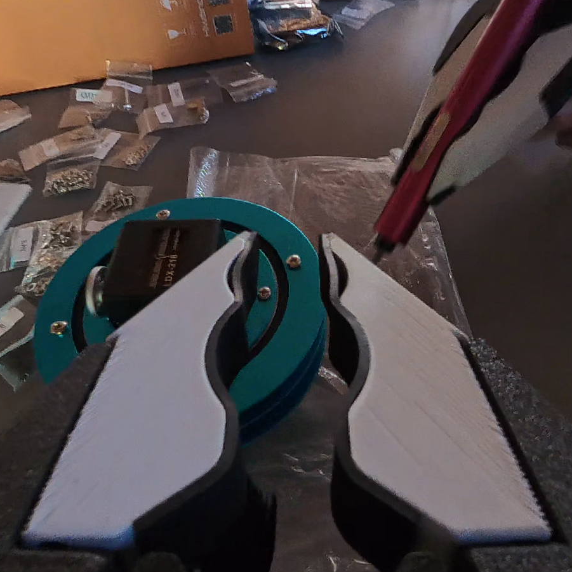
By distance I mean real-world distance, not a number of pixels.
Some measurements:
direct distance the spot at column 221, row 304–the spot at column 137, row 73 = 16.5 inches.
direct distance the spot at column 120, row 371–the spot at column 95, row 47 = 17.4 inches.
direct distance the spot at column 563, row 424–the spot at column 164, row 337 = 2.7 inches.
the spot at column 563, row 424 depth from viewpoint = 3.0 inches.
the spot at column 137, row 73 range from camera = 18.0 inches.
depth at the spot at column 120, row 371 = 3.5 inches.
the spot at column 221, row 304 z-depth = 4.1 inches.
